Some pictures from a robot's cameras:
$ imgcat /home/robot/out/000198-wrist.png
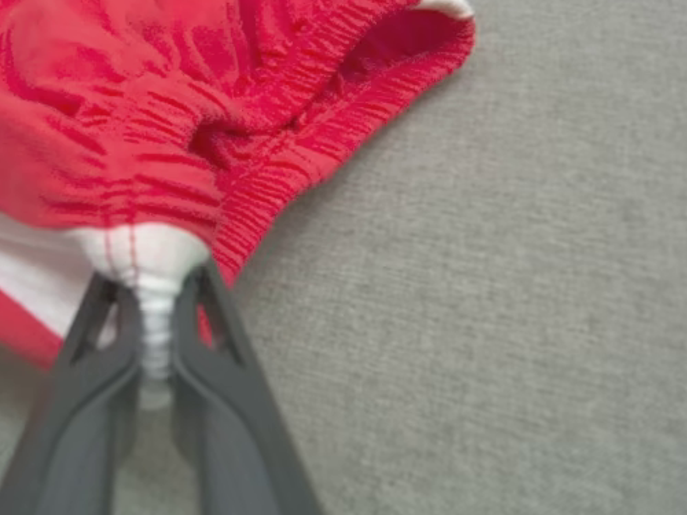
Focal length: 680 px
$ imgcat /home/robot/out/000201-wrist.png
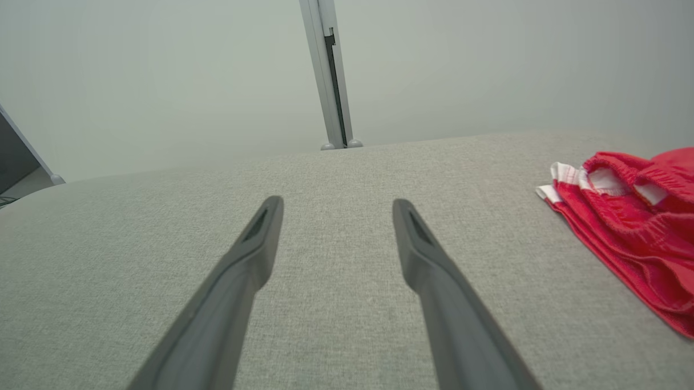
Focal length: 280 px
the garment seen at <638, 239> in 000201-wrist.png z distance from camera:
17.9 cm
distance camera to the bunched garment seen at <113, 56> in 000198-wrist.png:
15.9 cm
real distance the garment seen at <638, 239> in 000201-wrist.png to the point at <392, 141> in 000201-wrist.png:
54.0 cm
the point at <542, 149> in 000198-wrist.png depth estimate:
20.4 cm
